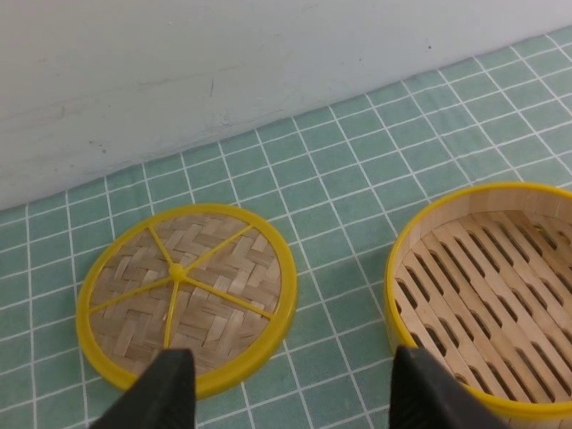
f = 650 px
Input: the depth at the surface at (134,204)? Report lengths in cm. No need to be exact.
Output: About 78 cm.
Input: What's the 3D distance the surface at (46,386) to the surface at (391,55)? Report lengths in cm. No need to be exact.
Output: Around 55 cm, point to point.
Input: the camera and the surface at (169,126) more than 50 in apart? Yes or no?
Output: No.
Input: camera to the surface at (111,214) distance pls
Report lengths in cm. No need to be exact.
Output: I'd estimate 78 cm.
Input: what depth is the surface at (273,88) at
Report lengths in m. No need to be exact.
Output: The depth is 0.80 m.
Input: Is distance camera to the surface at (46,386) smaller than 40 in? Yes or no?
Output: Yes.
